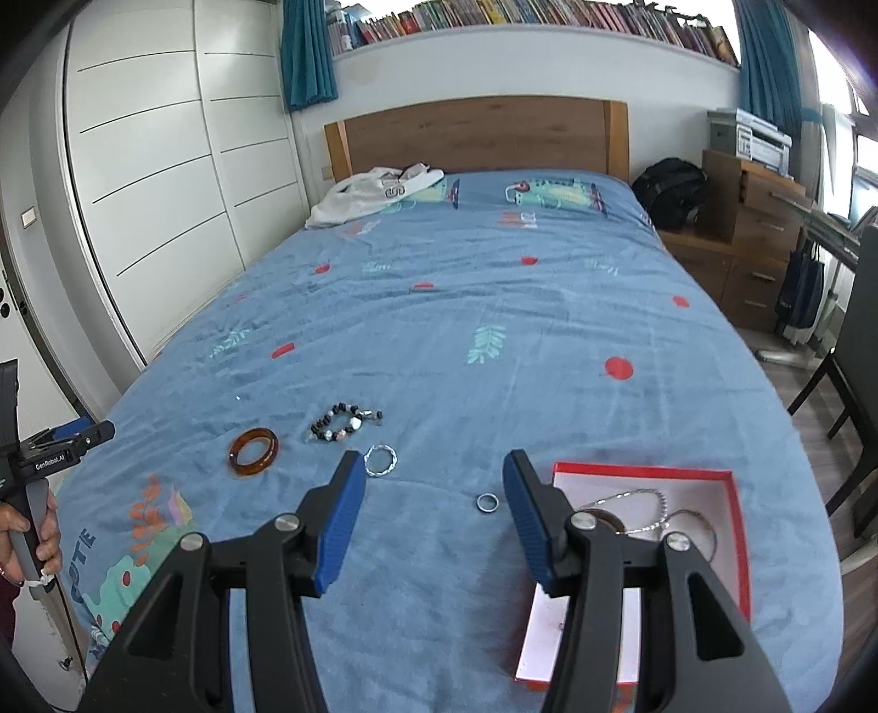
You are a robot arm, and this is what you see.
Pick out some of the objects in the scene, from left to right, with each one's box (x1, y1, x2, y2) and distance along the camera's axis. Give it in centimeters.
- brown bangle: [229, 427, 279, 476]; 37.2 cm
- white cloth: [305, 163, 444, 229]; 127.8 cm
- black beaded bracelet: [308, 403, 383, 442]; 40.4 cm
- black backpack: [632, 158, 707, 230]; 104.4 cm
- wooden drawer cabinet: [667, 243, 732, 303]; 110.0 cm

